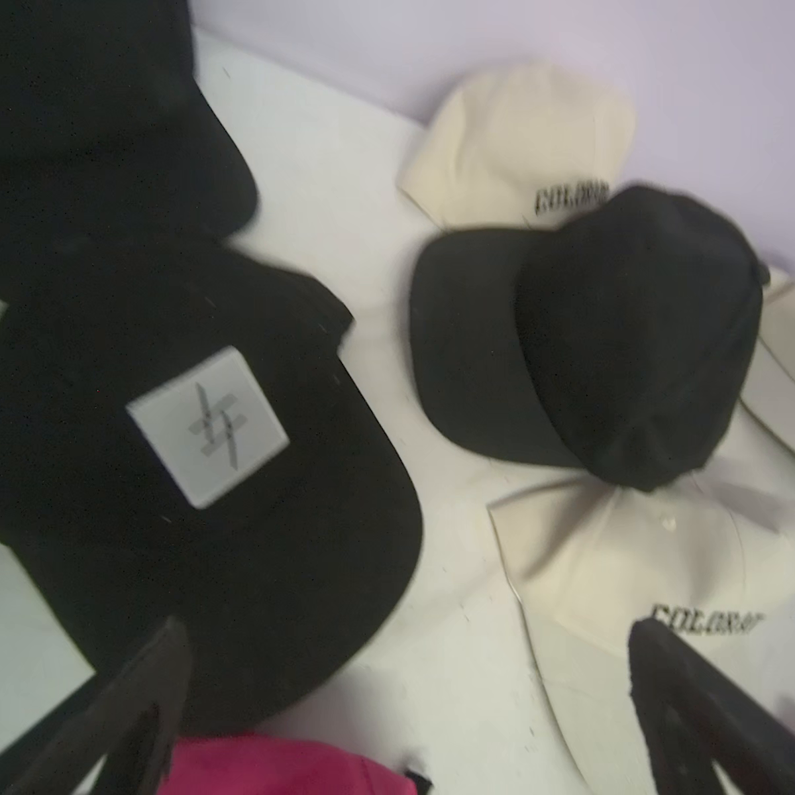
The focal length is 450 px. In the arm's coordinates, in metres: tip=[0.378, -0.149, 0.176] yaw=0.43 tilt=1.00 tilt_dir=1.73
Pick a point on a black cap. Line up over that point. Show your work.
Black cap: at (584, 332)
Spot straight below the gripper: (303, 641)
Error right in the picture ≈ 0.143 m
Error up in the picture ≈ 0.157 m
Picture right, in the arm's axes = (cos(yaw), sin(yaw)) = (cos(0.43), sin(0.43)) = (0.909, 0.417)
Picture up, in the arm's axes = (-sin(yaw), cos(yaw)) = (-0.417, 0.909)
Move = error right · picture right + error up · picture up = 0.143 · (0.909, 0.417) + 0.157 · (-0.417, 0.909) = (0.065, 0.202) m
New position = tip + move = (0.378, -0.149) + (0.065, 0.202) = (0.443, 0.053) m
Length of the move = √(0.065² + 0.202²) = 0.212 m
Lined up before the move (within 0.02 m)? 0.212 ≥ 0.02, so no
